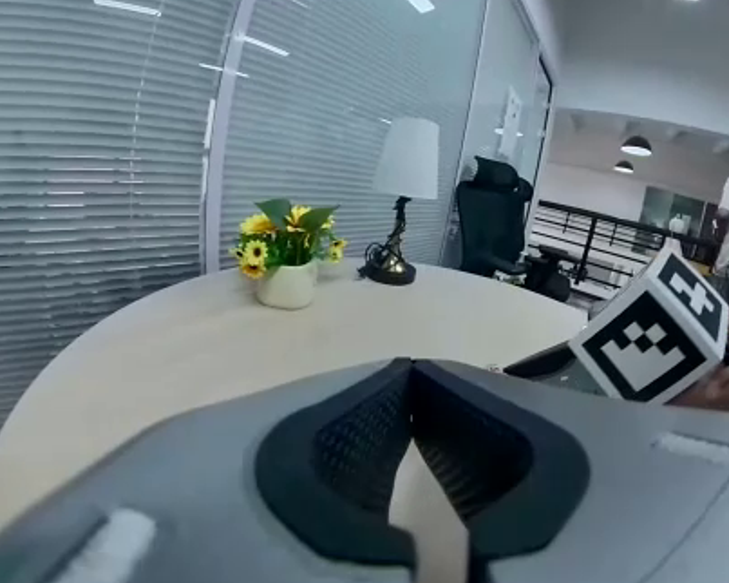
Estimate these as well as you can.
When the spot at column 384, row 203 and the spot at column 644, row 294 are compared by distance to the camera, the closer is the spot at column 644, row 294.
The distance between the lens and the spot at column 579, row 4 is 53.7 inches.
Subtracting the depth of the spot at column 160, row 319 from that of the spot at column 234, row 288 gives 5.1 inches.
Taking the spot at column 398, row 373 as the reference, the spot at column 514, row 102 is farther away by 50.3 inches.
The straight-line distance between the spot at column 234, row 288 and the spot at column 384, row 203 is 24.2 inches.
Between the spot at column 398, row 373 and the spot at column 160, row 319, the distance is 17.3 inches.
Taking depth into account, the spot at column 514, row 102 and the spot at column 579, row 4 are 88.8 inches apart.
